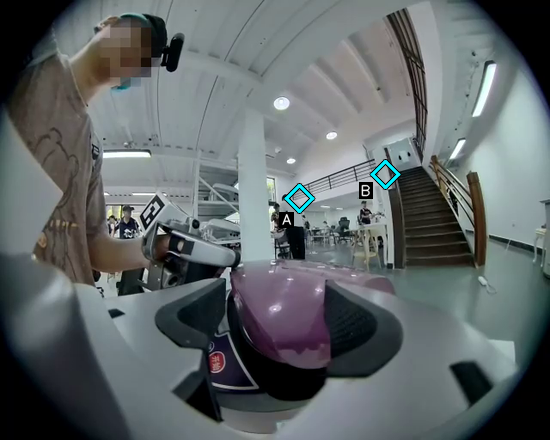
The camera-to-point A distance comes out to 7.8 metres.
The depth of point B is 1.8 metres.
